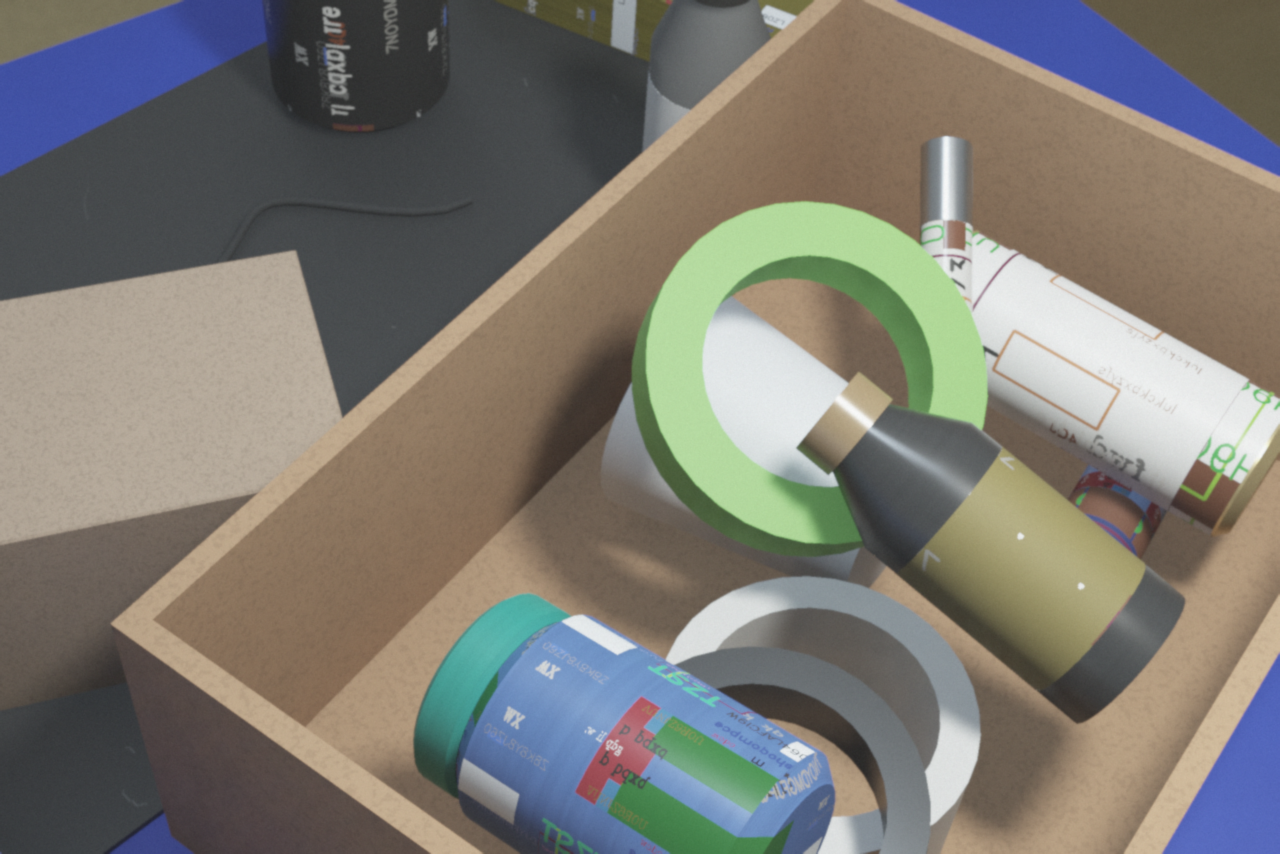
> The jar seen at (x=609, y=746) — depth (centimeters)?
46.5
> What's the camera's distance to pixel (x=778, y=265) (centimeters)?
59.3
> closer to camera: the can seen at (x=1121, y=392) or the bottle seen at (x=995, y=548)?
bottle
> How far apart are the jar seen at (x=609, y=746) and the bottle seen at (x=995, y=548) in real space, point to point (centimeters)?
13.2
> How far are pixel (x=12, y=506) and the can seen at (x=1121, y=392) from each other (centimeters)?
36.3
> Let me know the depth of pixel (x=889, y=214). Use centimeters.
75.7
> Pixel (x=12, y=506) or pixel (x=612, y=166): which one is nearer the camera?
pixel (x=12, y=506)
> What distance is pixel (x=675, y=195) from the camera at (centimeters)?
65.4
